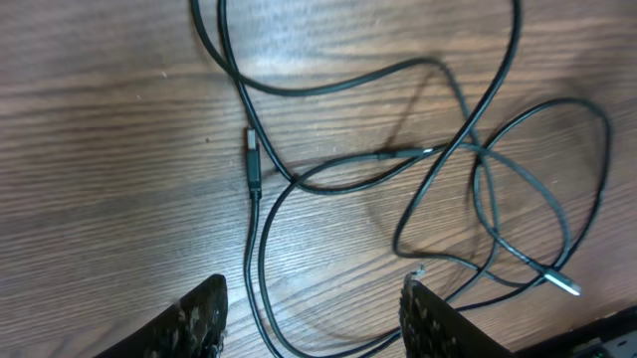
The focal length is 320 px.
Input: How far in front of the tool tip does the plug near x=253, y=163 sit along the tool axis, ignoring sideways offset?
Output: roughly 12.4 centimeters
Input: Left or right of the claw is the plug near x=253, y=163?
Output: left
